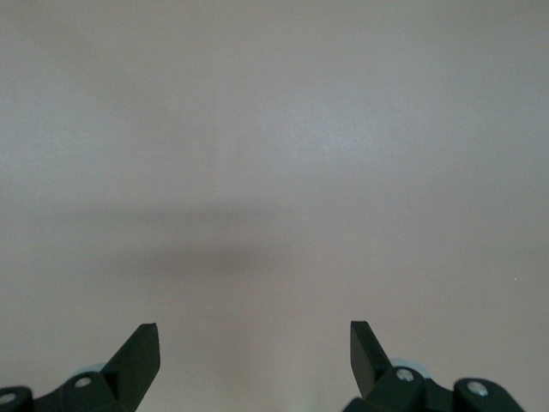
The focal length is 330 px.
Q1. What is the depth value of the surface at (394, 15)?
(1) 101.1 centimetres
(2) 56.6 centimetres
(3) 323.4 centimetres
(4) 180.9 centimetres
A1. 2

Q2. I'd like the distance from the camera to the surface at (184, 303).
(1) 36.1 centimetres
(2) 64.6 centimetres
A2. 2

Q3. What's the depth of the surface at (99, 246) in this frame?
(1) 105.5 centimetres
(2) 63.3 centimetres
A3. 2

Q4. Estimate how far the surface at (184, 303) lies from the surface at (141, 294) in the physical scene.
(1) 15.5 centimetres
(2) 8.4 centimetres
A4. 2

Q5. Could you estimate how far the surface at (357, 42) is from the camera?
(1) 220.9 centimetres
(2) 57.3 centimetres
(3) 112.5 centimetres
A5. 2

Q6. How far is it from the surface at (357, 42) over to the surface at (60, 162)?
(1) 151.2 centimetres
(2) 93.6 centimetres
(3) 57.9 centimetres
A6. 3

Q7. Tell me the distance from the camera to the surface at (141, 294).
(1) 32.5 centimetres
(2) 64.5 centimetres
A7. 2

